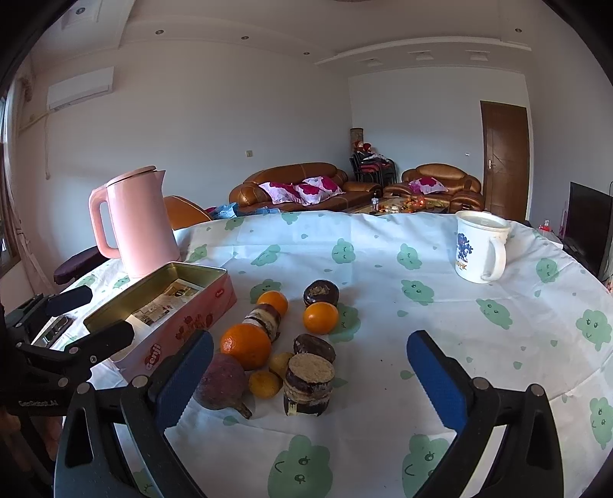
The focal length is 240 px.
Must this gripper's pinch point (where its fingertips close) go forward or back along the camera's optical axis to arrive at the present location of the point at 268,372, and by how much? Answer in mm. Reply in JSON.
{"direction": "forward", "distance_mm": 56}

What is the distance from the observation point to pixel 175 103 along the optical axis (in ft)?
6.138

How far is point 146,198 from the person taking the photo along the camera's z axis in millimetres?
368

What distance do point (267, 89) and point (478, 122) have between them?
11.179 feet

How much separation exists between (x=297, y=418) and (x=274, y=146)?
3.427 meters

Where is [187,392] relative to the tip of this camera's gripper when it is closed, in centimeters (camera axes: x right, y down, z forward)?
(-5.0, 1.4, -5.5)

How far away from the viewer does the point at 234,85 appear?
230.1 centimetres

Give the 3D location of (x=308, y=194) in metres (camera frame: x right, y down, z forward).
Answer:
(-0.014, -0.826, 2.729)

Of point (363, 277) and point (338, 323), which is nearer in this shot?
point (338, 323)

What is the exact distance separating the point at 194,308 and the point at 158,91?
2859mm

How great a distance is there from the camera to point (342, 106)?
381.9 cm

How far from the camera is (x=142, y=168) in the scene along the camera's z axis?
0.348m

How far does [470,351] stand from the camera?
0.626 feet

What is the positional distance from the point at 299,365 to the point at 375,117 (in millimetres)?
4802

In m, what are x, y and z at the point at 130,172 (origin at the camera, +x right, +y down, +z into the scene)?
(-0.342, -0.175, 0.329)

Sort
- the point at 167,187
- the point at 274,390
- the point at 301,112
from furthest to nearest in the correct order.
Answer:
the point at 301,112 → the point at 167,187 → the point at 274,390

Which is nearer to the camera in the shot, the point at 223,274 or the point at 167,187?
the point at 223,274

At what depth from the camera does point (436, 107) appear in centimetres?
295.2

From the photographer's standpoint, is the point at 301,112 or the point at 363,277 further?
the point at 301,112

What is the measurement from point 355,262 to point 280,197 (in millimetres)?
2209

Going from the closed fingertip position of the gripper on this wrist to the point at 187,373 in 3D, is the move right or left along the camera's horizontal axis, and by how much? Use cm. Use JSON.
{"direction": "left", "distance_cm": 5.0}

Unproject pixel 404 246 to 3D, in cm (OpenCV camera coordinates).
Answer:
(17.5, -3.2, 41.1)

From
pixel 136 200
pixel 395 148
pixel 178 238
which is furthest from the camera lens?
pixel 395 148

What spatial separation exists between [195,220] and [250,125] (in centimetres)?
209.0

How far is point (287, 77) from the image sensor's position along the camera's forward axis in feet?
9.213

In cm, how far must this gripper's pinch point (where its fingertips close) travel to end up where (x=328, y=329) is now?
12.0

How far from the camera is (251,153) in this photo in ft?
9.198
